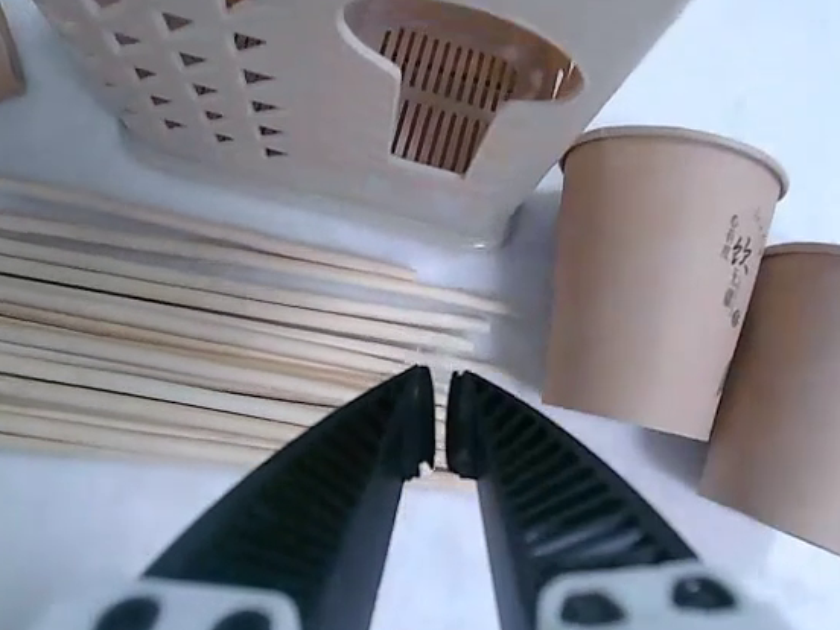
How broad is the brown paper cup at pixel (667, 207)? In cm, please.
5.8
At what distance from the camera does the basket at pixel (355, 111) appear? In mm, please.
176
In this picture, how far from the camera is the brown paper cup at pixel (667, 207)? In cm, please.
19.8
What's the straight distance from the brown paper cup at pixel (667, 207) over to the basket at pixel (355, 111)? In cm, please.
9.1
